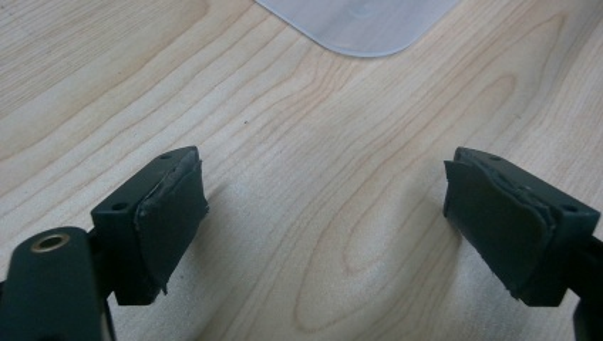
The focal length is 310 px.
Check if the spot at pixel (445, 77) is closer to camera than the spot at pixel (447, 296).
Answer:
no
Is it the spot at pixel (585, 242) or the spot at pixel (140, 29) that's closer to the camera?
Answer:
spot at pixel (585, 242)
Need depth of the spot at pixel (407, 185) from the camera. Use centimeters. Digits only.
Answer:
10.6
